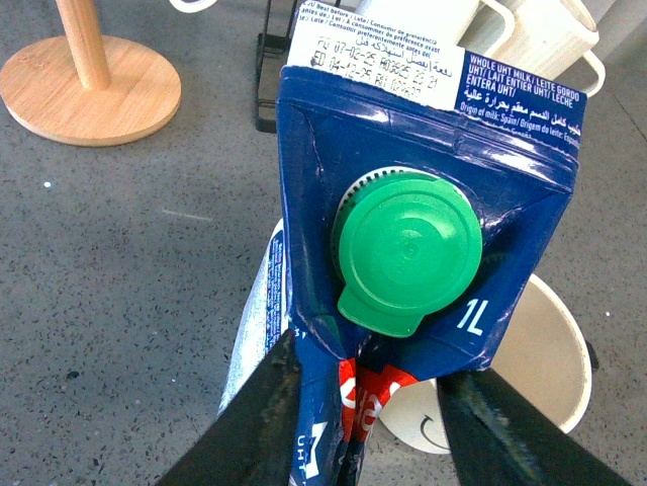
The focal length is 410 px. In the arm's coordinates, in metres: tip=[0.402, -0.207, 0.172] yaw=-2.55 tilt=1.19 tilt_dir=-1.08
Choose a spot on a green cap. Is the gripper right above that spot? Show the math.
Green cap: pixel (408, 251)
Spot straight below the gripper: (358, 334)
Offset right in the image ~ -0.001 m
Offset up in the image ~ 0.003 m
Image right, in the arm's axes = (cos(yaw), sin(yaw)) = (cos(-2.55), sin(-2.55)) = (-0.830, -0.558)
Image up, in the arm's axes = (-sin(yaw), cos(yaw)) = (0.558, -0.830)
Move = offset right * image right + offset up * image up = -0.001 * (-0.830, -0.558) + 0.003 * (0.558, -0.830) = (0.003, -0.002) m
Target = tip + move = (0.402, -0.207) + (0.003, -0.002) = (0.405, -0.209) m
Distance to move = sqrt(0.003**2 + (-0.002)**2) = 0.004 m
Lined up (within 0.02 m)? 0.004 < 0.02, so yes
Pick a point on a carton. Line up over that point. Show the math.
Carton: pixel (404, 161)
Spot straight below the gripper: (358, 334)
Offset right in the image ~ -0.003 m
Offset up in the image ~ 0.019 m
Image right, in the arm's axes = (cos(yaw), sin(yaw)) = (cos(-2.55), sin(-2.55)) = (-0.830, -0.558)
Image up, in the arm's axes = (-sin(yaw), cos(yaw)) = (0.558, -0.830)
Move = offset right * image right + offset up * image up = -0.003 * (-0.830, -0.558) + 0.019 * (0.558, -0.830) = (0.013, -0.014) m
Target = tip + move = (0.402, -0.207) + (0.013, -0.014) = (0.415, -0.221) m
Distance to move = sqrt(0.013**2 + (-0.014)**2) = 0.019 m
Lined up already (within 0.02 m)? 0.019 < 0.02, so yes
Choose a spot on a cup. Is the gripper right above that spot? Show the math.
Cup: pixel (542, 354)
Spot straight below the gripper: (358, 334)
Offset right in the image ~ 0.134 m
Offset up in the image ~ 0.042 m (measured in the arm's xy plane; from this camera angle, the point appears below the landing spot)
Image right, in the arm's axes = (cos(yaw), sin(yaw)) = (cos(-2.55), sin(-2.55)) = (-0.830, -0.558)
Image up, in the arm's axes = (-sin(yaw), cos(yaw)) = (0.558, -0.830)
Move = offset right * image right + offset up * image up = 0.134 * (-0.830, -0.558) + 0.042 * (0.558, -0.830) = (-0.088, -0.110) m
Target = tip + move = (0.402, -0.207) + (-0.088, -0.110) = (0.314, -0.317) m
Distance to move = sqrt((-0.088)**2 + (-0.110)**2) = 0.141 m
Lined up (within 0.02 m)? 0.141 >= 0.02, so no
